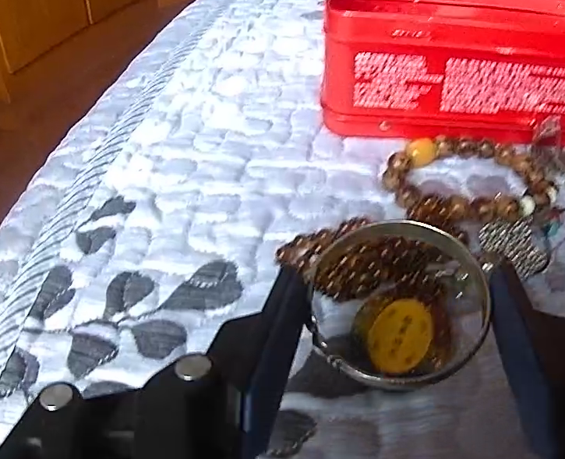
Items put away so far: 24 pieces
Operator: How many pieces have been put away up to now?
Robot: 24 pieces
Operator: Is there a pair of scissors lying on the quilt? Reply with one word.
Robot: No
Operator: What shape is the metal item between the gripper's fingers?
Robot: It is a round ring, like a bangle.
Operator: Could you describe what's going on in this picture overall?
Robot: A black gripper reaches over a pale quilted cover with a dark grey leaf pattern, with a shiny metal ring between its fingers. Brown beaded jewellery lies on the cover near a red container with white print. A wooden floor and a piece of wooden furniture show in the upper left corner.
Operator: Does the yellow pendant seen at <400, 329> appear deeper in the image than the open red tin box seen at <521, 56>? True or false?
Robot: False.
